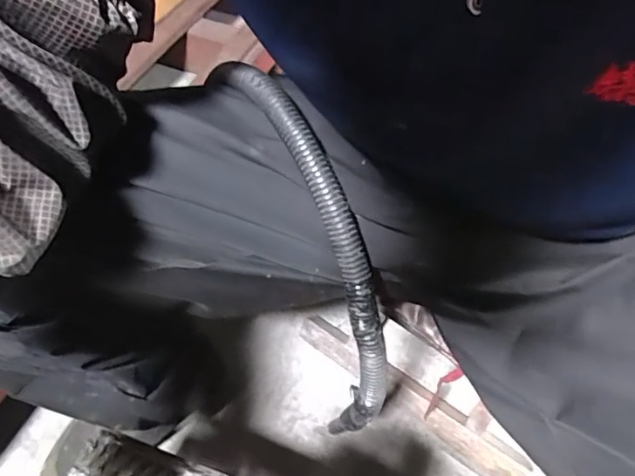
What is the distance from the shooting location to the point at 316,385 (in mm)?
669

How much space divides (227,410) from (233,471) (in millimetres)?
74

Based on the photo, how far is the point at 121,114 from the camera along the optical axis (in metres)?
0.305

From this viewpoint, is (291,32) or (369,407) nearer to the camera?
(291,32)

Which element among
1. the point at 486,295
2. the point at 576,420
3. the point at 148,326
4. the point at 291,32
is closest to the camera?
the point at 291,32

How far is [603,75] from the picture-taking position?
0.562 ft

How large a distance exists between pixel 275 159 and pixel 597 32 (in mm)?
227

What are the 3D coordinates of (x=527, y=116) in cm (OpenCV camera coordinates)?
(8.3, -4.8, 20.8)

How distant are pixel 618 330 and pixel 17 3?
354mm

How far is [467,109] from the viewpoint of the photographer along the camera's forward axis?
0.750ft

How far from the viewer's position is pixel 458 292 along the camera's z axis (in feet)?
1.195

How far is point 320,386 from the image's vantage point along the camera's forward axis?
2.187ft

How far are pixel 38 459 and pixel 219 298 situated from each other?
430 mm

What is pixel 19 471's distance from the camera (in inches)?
24.99

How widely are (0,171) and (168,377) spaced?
339mm

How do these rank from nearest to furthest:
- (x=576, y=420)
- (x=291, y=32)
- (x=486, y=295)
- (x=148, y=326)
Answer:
(x=291, y=32) < (x=576, y=420) < (x=486, y=295) < (x=148, y=326)

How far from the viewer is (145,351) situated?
48.6 centimetres

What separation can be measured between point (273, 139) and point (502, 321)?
0.664ft

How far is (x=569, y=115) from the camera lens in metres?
0.192

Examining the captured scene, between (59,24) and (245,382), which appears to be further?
(245,382)

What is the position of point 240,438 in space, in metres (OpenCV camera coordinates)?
(-0.093, 0.243, 0.637)

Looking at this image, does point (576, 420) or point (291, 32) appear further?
point (576, 420)

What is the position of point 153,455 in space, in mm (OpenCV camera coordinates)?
(-137, 181, 439)
